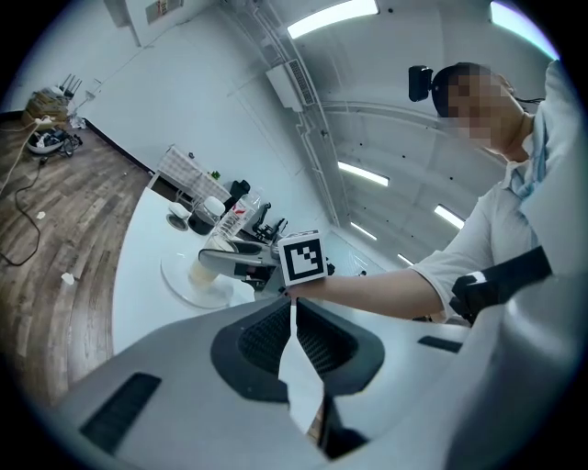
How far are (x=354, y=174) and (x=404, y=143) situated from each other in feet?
6.42

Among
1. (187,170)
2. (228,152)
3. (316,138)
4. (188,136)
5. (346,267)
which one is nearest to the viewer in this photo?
(187,170)

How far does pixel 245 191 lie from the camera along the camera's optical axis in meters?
2.87

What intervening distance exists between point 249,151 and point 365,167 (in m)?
2.95

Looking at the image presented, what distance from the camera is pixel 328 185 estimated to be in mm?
4173

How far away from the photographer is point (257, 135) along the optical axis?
2543mm

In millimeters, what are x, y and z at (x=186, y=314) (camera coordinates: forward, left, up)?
(150, 151, -114)

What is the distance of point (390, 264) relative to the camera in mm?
4729

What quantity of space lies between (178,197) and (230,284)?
8.521 feet

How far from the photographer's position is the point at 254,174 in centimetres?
303.2

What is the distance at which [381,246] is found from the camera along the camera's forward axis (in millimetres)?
5117

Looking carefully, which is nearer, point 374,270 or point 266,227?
point 266,227

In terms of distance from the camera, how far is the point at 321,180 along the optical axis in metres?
4.07

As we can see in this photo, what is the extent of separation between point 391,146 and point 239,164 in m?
3.20

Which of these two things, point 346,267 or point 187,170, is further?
point 346,267

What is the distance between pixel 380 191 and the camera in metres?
3.56

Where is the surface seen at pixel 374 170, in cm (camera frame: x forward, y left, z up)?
(313.3, -209.2, 165.3)

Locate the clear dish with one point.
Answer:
(181, 281)
